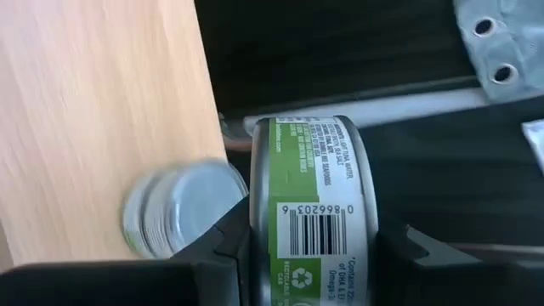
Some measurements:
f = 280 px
Of point 298,182 and point 76,173, the one sitting further away is point 76,173.
The camera is separated from point 265,36 by 1.195 meters.
Checking point 418,209 against point 136,228, the one with less depth is point 136,228.
